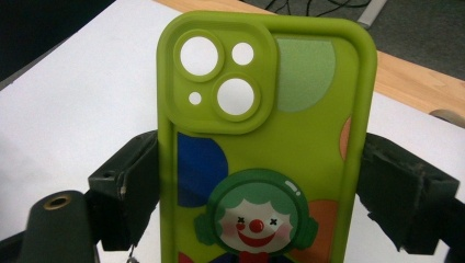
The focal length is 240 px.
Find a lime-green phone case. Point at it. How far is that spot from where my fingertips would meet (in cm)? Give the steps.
Where the fingertips would meet: at (250, 149), depth ≈ 11.2 cm
Lime-green phone case: at (274, 143), depth ≈ 7.9 cm
Forward = object depth − fingertip depth = 7.9 − 11.2 = -3.3 cm
Right of the fingertips ≈ 0.5 cm
Down from the fingertips ≈ -0.4 cm
Distance = √(forward² + right² + down²) = √((-3.3)² + 0.5² + (-0.4)²) = 3.4 cm
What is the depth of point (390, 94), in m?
0.332
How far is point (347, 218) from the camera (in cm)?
8.3
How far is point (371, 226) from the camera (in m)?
0.238
